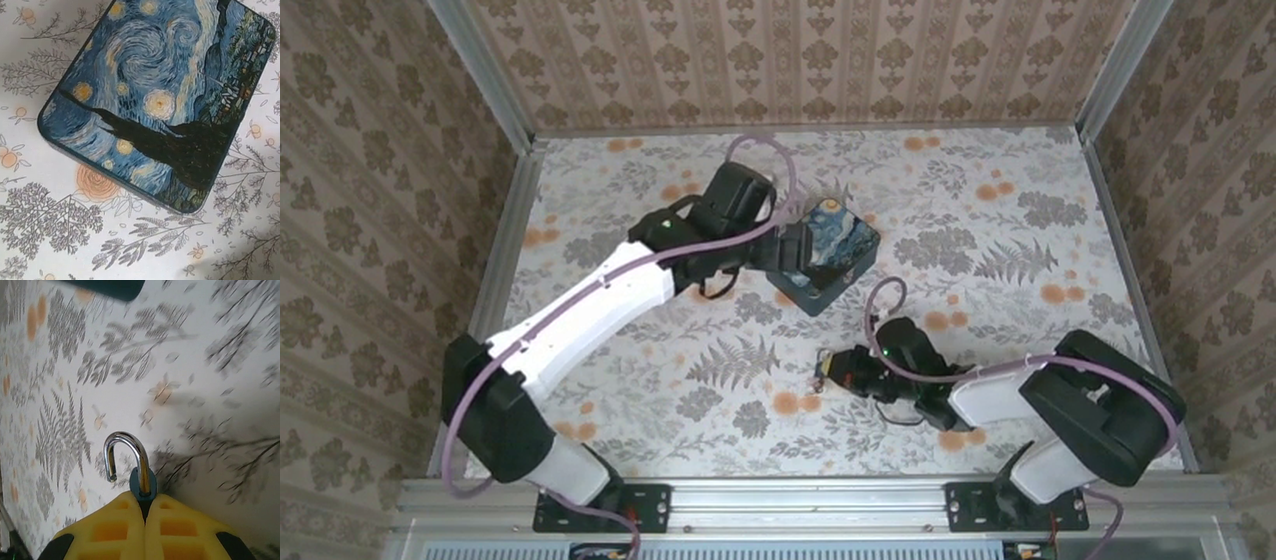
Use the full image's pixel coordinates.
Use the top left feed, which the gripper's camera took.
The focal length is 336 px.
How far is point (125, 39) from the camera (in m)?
0.245
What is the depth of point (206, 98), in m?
0.248
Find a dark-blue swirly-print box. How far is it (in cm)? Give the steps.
Location: (159, 83)
Edge pixels: (88, 38), (236, 130)
Apparent size = √((236 - 88)² + (130 - 38)²) = 174 px
Real size ≈ 12.7 cm
Distance = focal length · real size / apparent size = 336 · 12.7 / 174 = 24.5 cm
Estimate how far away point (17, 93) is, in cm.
29.6
